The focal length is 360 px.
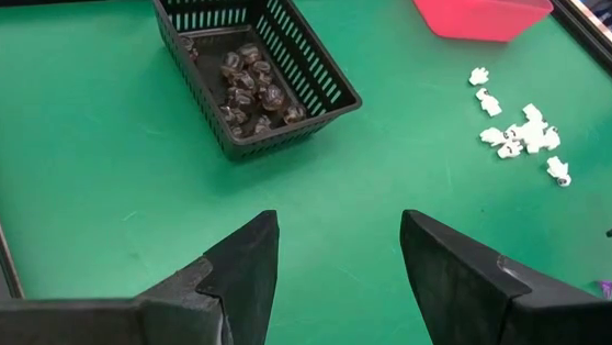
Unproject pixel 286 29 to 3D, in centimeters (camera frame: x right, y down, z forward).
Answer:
(-1.7, -12.5, 30.7)

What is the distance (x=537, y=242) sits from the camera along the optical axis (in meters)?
0.362

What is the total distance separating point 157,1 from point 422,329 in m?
0.304

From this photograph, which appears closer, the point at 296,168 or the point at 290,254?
the point at 290,254

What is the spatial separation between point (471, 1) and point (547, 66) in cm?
25.5

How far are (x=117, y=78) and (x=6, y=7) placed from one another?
10.2 cm

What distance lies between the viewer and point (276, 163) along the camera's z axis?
291 mm

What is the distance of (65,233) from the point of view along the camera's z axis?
21.3 cm

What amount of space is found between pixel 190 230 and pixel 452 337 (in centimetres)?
19.8

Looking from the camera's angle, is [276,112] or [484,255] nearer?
[484,255]

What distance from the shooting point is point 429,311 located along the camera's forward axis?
87mm

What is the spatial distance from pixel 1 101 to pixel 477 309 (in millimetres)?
300

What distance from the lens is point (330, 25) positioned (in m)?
0.416

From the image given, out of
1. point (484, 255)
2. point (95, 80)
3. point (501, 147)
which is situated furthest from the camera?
point (501, 147)

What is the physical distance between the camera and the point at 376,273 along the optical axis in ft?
0.896

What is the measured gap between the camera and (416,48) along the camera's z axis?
46.2cm

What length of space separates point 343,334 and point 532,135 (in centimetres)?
36.8

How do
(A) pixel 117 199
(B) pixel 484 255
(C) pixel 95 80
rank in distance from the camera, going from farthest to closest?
(C) pixel 95 80 > (A) pixel 117 199 > (B) pixel 484 255

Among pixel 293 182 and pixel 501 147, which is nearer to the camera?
pixel 293 182

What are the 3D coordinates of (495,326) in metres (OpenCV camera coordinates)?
(0.032, 0.026, 0.061)

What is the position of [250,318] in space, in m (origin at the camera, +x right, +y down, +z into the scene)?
(-0.012, 0.031, 0.076)

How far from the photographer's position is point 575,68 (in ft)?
2.034

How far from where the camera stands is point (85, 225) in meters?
0.219
